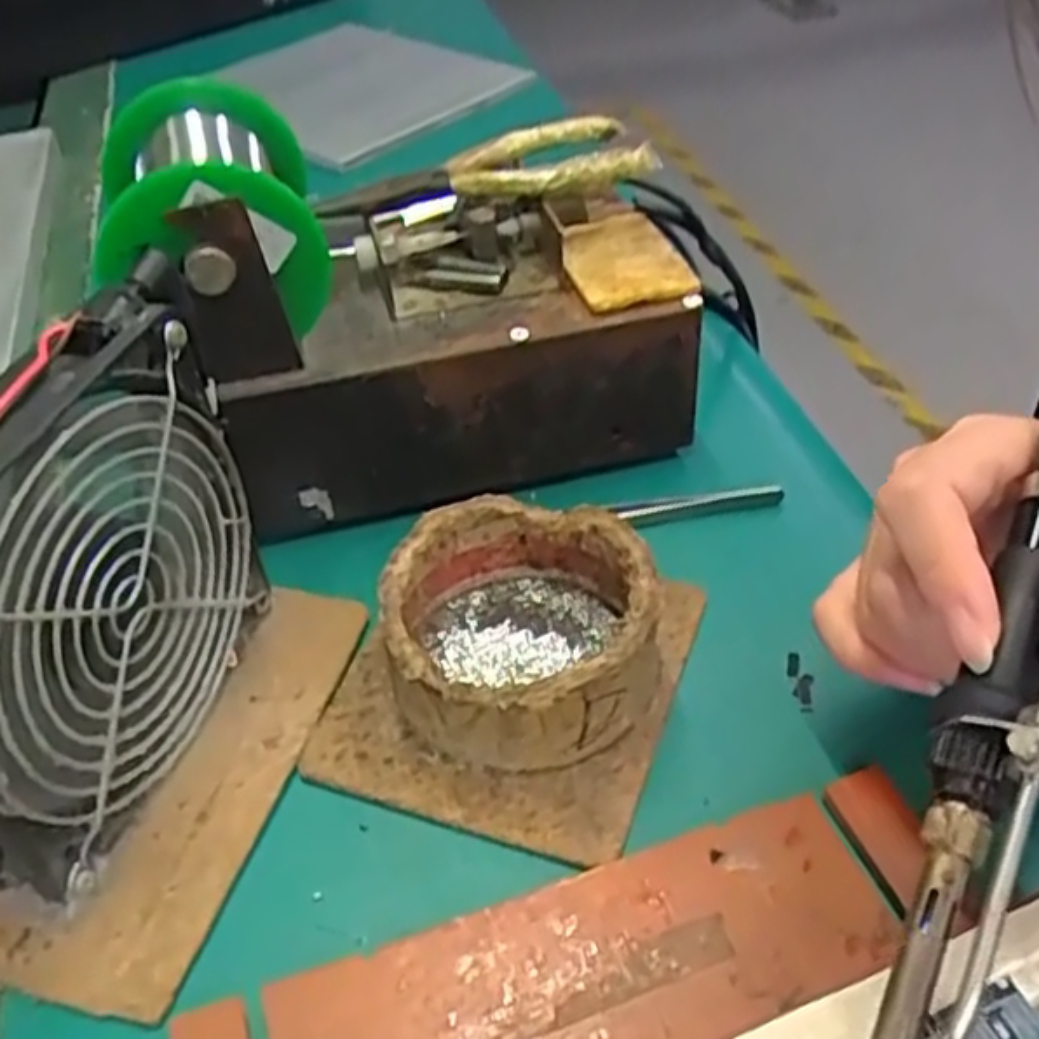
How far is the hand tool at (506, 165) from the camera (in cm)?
38.1
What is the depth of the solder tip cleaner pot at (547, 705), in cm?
31.8
